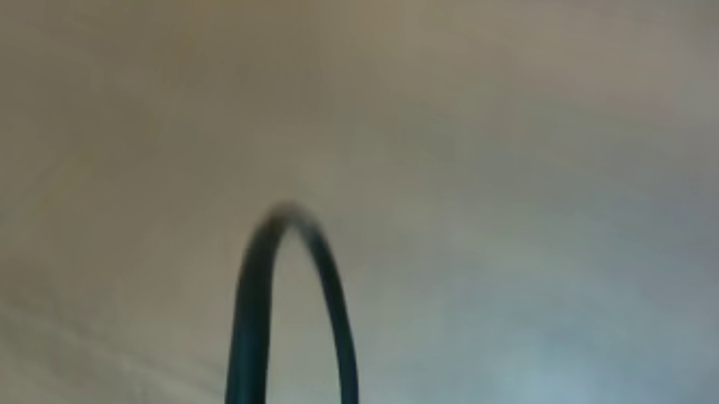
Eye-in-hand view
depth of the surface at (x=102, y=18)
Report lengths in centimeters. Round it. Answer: 42
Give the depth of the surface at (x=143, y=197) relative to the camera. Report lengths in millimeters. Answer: 363
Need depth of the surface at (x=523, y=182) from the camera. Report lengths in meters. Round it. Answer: 0.33
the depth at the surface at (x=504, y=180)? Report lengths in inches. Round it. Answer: 13
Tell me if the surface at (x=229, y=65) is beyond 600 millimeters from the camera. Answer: nope
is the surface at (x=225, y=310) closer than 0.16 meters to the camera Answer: nope
